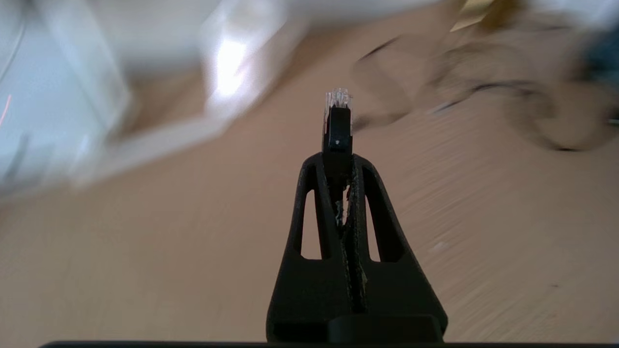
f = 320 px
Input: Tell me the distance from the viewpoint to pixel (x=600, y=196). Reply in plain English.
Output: I'd say 452 mm.
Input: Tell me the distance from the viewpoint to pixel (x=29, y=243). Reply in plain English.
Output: I'd say 335 mm.
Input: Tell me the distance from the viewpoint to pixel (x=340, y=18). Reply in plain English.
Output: I'd say 576 mm.
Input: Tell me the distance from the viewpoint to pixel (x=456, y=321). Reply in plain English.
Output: I'd say 331 mm.
